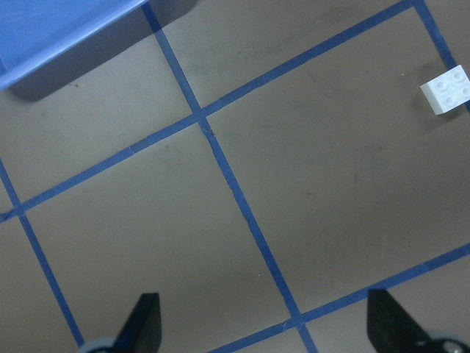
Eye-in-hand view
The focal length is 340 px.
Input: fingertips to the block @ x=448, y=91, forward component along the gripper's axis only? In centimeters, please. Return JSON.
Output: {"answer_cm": 15.7}
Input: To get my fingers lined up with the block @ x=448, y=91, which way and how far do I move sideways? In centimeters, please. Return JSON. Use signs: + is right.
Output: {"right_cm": 17.9}
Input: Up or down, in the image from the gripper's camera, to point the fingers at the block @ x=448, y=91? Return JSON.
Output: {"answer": "up"}
